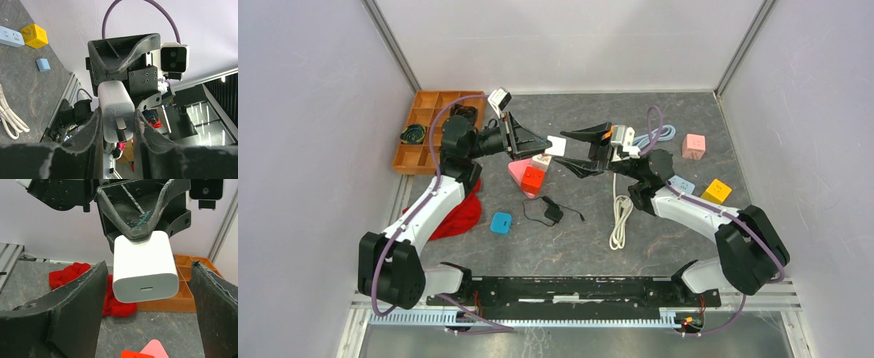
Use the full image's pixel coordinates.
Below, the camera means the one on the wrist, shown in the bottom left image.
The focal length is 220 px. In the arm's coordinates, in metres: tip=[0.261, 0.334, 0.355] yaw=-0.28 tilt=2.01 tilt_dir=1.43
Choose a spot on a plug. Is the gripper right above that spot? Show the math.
Plug: pixel (144, 266)
Where the gripper would land: (149, 265)
Gap right in the image ≈ -0.004 m
Gap up in the image ≈ -0.013 m
Image right, in the arm's axes = (cos(yaw), sin(yaw)) = (cos(-0.28), sin(-0.28)) = (0.961, -0.276)
Image up, in the arm's axes = (-sin(yaw), cos(yaw)) = (0.276, 0.961)
Move = gap right × image right + gap up × image up = -0.004 × (0.961, -0.276) + (-0.013) × (0.276, 0.961) = (-0.007, -0.011) m
Target = tip + move = (0.261, 0.334) + (-0.007, -0.011) = (0.254, 0.323) m
Distance to move = √((-0.007)² + (-0.011)²) = 0.013 m
Lined up (within 0.02 m)? 0.013 < 0.02, so yes
